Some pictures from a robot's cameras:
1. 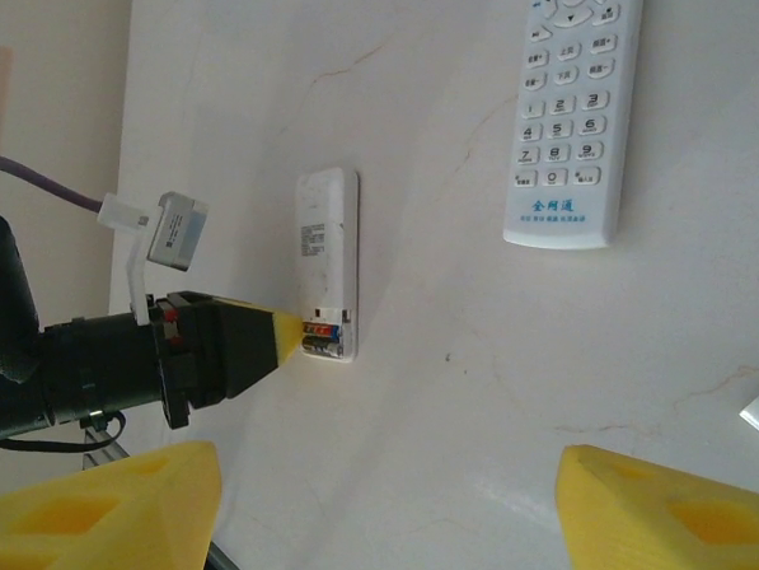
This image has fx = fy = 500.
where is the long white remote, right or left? right
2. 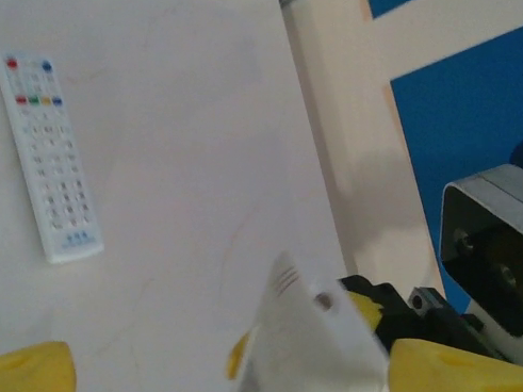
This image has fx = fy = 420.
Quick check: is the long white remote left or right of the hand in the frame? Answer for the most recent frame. left
